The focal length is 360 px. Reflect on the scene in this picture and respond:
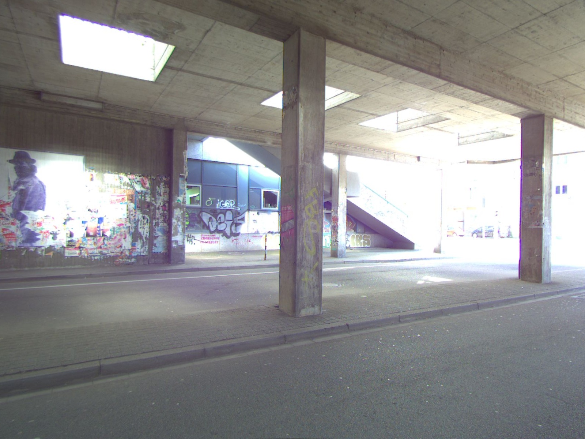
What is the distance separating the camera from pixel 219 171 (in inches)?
667

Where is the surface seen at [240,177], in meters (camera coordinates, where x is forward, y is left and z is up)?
(17.48, 2.54, 1.94)

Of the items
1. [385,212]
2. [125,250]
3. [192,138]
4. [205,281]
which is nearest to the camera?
[205,281]

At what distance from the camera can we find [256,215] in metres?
18.0

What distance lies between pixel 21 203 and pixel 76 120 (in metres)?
2.80

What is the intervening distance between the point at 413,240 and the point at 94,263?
16554 mm

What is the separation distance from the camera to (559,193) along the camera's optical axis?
4262cm

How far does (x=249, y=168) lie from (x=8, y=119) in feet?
31.4

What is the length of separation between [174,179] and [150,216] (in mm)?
1430

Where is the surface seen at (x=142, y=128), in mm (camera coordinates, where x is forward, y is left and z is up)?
(11987, 4973, 2890)

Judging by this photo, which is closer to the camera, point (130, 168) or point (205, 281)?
point (205, 281)

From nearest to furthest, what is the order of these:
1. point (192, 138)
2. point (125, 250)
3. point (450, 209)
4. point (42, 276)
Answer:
point (42, 276) → point (125, 250) → point (192, 138) → point (450, 209)

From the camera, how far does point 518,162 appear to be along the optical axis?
9420 millimetres

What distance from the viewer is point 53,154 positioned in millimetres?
10710

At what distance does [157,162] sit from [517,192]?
35.8 ft

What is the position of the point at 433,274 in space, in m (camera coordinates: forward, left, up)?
(10.32, -4.07, -1.53)

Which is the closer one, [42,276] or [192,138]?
[42,276]

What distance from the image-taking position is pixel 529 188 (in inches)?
357

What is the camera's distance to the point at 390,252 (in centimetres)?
1761

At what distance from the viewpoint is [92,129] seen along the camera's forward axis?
11200mm

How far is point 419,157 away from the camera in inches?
730

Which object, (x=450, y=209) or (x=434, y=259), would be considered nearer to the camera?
(x=434, y=259)

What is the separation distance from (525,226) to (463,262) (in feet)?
15.9
